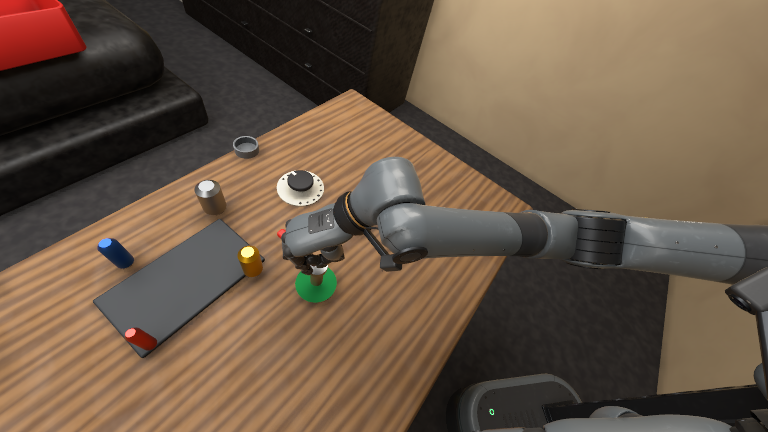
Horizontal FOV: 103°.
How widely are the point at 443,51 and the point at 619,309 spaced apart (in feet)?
6.126

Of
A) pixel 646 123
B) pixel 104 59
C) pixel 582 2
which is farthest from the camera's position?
pixel 646 123

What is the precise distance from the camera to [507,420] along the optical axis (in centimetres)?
102.5

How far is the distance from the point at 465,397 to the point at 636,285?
1420 millimetres

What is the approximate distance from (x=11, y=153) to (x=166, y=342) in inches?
57.08

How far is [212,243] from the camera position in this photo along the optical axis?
60.7cm

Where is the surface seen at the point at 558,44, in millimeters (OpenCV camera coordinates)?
(926, -910, 1618)

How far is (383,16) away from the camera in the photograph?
1510mm

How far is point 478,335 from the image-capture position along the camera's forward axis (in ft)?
4.704

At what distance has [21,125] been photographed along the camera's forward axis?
1.262 metres

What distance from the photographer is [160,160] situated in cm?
163.0

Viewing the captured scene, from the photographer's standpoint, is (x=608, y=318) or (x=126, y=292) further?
(x=608, y=318)

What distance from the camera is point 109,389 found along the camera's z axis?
1.498 feet

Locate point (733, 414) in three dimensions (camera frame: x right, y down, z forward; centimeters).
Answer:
(68.4, 38.8, 59.7)

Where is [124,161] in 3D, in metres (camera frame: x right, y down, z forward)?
(-1.346, -0.283, 1.582)

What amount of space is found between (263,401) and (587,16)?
2001 millimetres

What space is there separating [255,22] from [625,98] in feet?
7.396

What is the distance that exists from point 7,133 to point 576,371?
2723 mm

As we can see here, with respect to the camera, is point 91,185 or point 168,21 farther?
point 168,21

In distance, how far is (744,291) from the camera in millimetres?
177

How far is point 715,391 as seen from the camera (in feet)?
2.052

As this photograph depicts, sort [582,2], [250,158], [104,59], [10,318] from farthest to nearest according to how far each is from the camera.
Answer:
1. [582,2]
2. [104,59]
3. [250,158]
4. [10,318]
